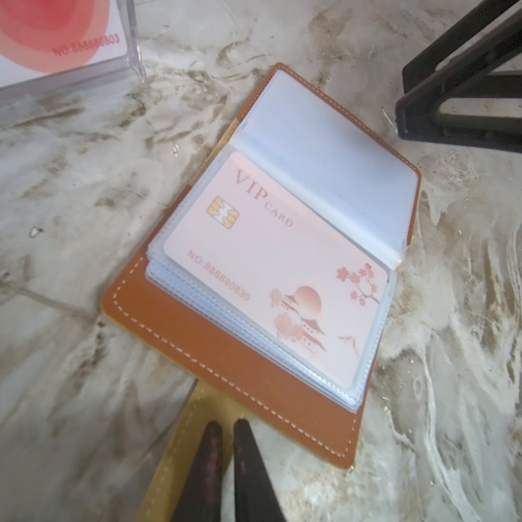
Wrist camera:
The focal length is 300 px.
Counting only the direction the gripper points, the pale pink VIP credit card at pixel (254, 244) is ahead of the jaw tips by 47 millimeters.
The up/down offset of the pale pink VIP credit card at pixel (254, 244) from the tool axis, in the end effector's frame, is 44 millimeters up.
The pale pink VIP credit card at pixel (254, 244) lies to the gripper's right.
